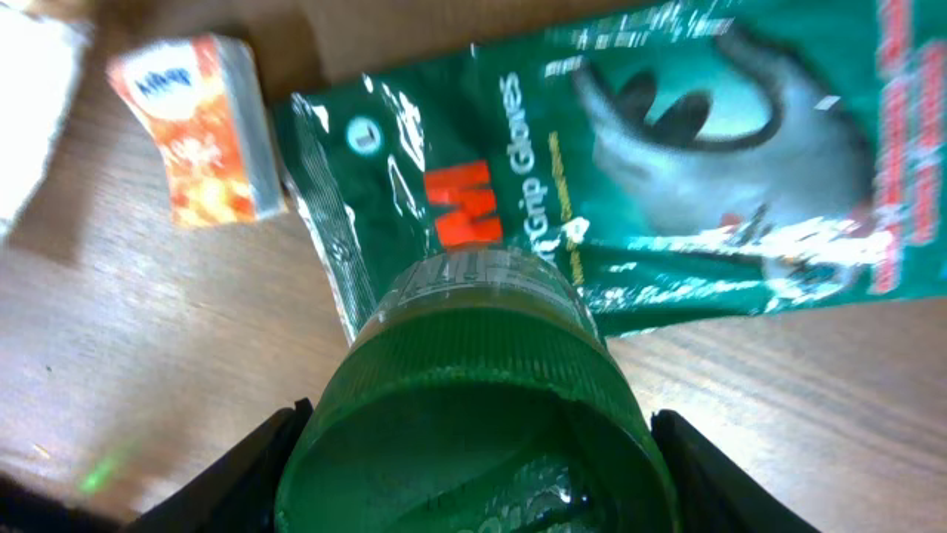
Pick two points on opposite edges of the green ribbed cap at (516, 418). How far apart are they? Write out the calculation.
Actual span ≈ 4.9 cm
Edges: (312, 420), (642, 418)
Span in the image = sqrt((642 - 312)^2 + (420 - 418)^2) = 330 px
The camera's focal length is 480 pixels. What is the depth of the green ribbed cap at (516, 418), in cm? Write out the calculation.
Distance from the camera = focal length * actual span / span in the image = 480 * 4.9 / 330 = 7.1 cm
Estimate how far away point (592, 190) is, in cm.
19.3
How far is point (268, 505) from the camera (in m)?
0.061
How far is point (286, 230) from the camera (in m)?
0.241
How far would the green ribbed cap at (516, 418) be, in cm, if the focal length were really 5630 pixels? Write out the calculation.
Distance from the camera = focal length * actual span / span in the image = 5630 * 4.9 / 330 = 83.6 cm
